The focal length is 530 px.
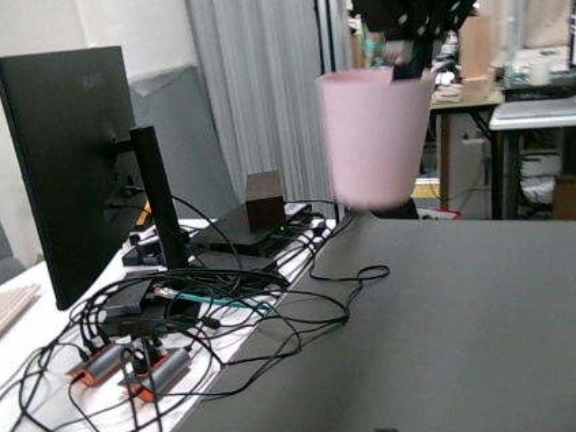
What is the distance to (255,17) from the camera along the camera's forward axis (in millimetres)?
2330

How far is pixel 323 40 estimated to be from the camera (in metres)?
1.134

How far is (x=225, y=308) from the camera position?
0.900 m

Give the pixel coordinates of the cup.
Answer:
(375,138)

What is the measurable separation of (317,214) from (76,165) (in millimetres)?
620

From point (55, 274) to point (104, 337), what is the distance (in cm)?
20.8

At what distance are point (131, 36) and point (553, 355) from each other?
1979 mm

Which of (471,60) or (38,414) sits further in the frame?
(471,60)

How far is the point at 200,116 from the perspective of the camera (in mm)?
2545

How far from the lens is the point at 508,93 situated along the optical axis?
2.412m

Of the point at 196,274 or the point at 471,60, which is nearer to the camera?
the point at 196,274

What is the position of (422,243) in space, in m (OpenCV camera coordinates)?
(0.268, 0.056, 1.076)

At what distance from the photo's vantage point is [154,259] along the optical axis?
116.9cm

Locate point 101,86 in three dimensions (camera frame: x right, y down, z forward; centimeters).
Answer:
(-31.1, -21.5, 88.0)

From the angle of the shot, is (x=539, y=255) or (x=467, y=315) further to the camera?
(x=539, y=255)

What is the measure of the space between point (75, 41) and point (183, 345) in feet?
5.604

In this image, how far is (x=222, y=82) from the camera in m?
2.503

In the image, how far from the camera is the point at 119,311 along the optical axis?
0.877 metres
